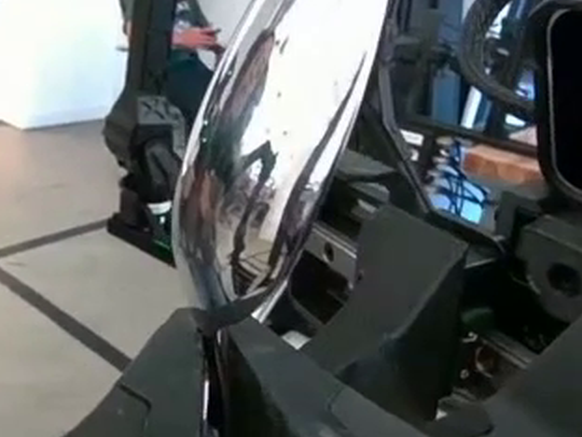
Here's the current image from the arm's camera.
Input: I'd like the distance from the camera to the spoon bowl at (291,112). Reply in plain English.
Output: The depth is 10.6 cm.
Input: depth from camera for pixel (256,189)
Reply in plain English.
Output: Estimated at 10.5 cm.
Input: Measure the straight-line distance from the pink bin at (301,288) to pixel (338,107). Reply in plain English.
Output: I don't see the pink bin anywhere in the frame.
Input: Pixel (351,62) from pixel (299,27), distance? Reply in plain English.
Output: Close to 1.1 cm.
